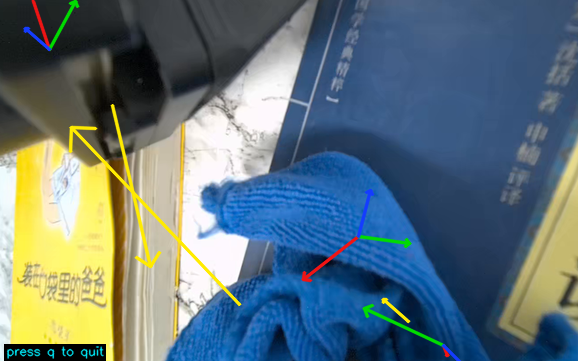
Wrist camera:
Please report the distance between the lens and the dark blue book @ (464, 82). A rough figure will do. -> 8 centimeters.
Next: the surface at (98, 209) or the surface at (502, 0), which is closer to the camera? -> The surface at (502, 0).
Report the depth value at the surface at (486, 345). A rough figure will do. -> 8 centimeters.
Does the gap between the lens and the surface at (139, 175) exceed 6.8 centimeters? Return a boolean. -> True
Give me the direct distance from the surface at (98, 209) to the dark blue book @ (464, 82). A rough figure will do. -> 16 centimeters.
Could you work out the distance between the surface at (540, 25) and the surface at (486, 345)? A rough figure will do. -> 8 centimeters.
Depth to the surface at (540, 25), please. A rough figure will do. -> 8 centimeters.
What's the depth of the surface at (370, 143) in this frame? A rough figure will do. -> 10 centimeters.
